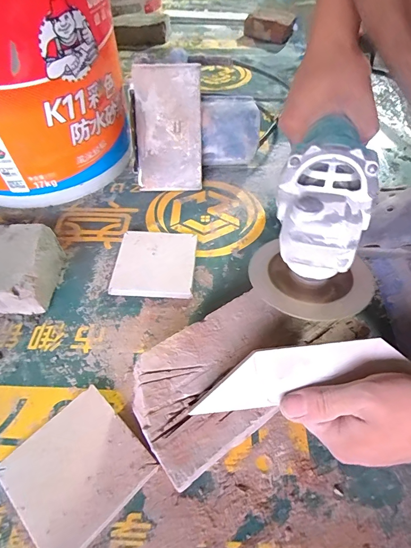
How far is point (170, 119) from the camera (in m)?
0.488
